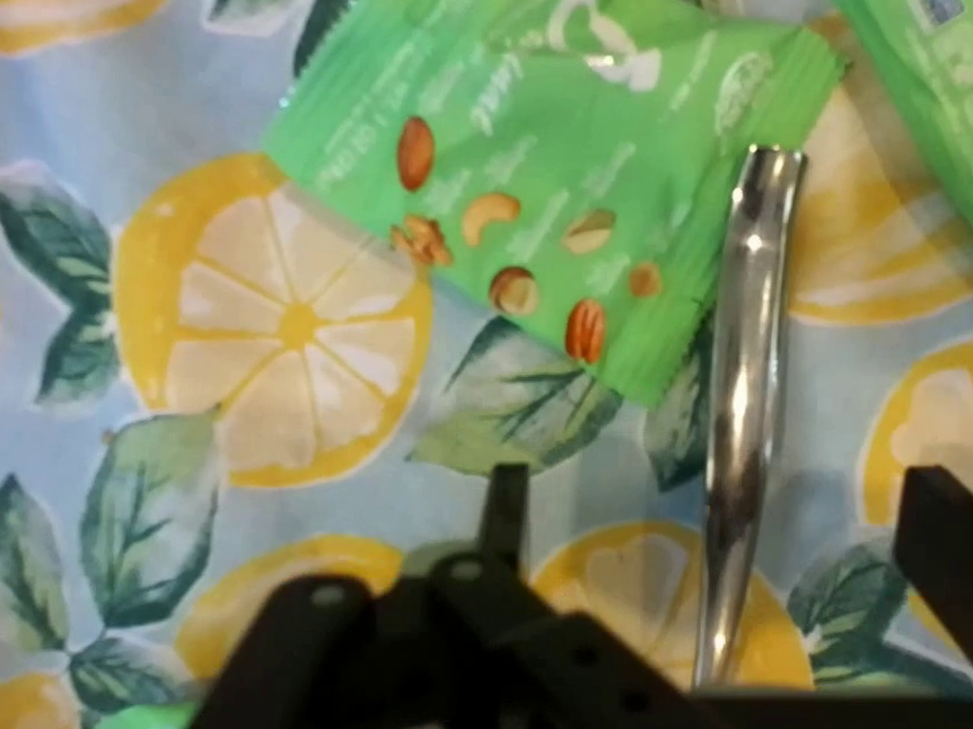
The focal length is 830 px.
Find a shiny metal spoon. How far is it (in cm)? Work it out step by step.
Pixel: (747, 370)
Edge pixels: (712, 414), (778, 421)
Apparent size = √((778 − 712)² + (421 − 414)²) = 66 px
Real size ≈ 1.5 cm
Distance = focal length × real size ÷ apparent size = 830 × 1.5 ÷ 66 = 18.9 cm
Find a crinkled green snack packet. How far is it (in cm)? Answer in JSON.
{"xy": [522, 131], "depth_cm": 16.9}
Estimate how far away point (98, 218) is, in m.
0.19
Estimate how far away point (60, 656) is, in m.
0.21
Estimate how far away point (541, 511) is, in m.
0.20
